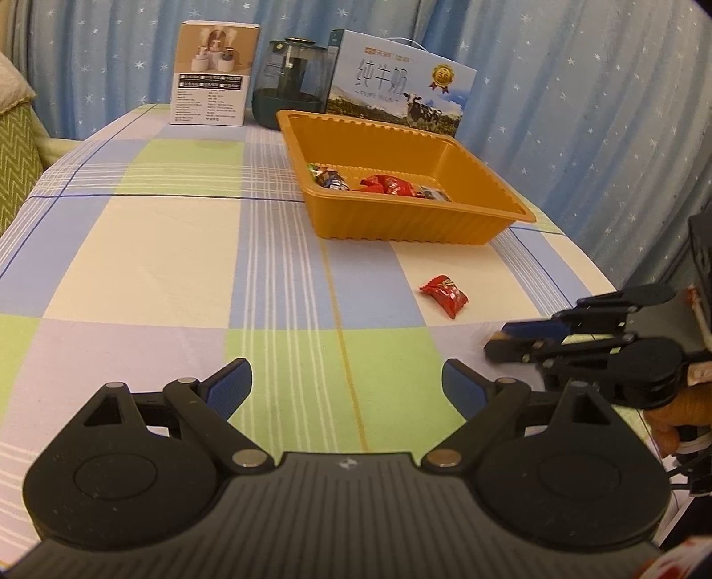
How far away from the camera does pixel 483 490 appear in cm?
4.8

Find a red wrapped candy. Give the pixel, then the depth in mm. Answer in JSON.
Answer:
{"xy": [444, 295], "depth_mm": 271}

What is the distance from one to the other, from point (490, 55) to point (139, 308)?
2.965 feet

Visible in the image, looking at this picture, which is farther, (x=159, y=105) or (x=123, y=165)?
(x=159, y=105)

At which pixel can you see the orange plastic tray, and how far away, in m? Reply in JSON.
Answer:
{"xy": [401, 223], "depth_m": 0.308}

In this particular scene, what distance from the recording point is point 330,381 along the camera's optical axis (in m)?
0.198

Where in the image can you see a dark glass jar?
(289, 85)

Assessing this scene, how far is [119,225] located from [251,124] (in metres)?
0.356

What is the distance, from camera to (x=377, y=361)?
0.218 metres

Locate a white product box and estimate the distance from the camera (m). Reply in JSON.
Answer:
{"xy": [214, 74], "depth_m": 0.438}

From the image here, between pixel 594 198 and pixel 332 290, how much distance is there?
43.43 inches

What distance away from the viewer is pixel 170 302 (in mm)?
210

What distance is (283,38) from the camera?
2.181 feet

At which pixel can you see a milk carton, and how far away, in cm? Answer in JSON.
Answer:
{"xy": [401, 85], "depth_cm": 52.6}

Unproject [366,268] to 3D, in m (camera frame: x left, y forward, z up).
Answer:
(-0.017, 0.292, 0.012)

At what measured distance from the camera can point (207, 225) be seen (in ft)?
0.934

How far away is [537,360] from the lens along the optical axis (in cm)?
18.2

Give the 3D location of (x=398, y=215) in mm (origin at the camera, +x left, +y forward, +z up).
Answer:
(-47, 297, 61)

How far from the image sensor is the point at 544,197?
86.5 centimetres

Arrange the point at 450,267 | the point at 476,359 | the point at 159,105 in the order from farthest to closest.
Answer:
the point at 159,105
the point at 450,267
the point at 476,359

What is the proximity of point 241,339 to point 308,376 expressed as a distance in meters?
0.049

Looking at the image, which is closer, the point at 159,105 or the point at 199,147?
the point at 199,147
